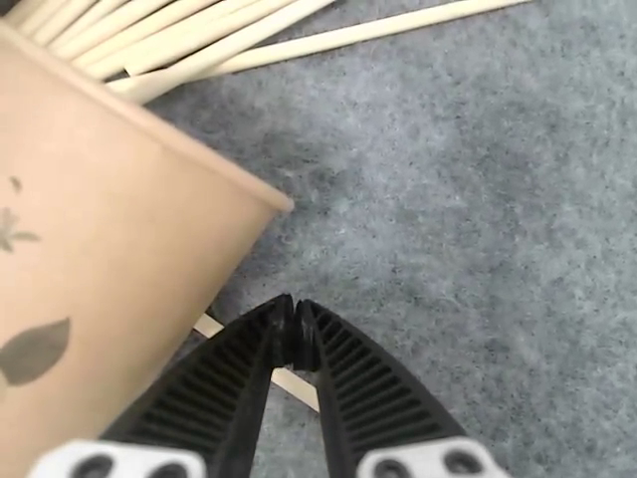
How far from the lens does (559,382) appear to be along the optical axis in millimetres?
158

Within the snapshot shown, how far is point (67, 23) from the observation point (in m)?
0.145

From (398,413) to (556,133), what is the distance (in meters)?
0.135

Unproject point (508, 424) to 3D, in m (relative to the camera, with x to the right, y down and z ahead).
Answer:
(0.066, 0.063, 0.154)

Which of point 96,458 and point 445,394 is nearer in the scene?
point 96,458

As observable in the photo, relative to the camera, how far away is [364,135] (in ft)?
0.529

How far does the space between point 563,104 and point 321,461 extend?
6.16 inches

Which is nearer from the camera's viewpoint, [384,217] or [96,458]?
[96,458]

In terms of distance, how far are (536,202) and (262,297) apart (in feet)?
0.347

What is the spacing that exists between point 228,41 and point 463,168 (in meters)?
0.094

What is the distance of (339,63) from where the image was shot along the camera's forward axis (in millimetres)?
164

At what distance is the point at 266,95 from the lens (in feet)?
0.521

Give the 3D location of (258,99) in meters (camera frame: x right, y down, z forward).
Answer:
(-0.019, -0.048, 0.158)

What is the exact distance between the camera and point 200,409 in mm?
89

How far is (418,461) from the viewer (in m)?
0.074

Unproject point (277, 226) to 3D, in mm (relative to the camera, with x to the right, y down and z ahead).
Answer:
(-12, -4, 154)

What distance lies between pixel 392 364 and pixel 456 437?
22 mm

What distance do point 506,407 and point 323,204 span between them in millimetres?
93

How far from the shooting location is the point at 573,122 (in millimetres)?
173

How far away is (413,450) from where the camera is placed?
0.249 ft
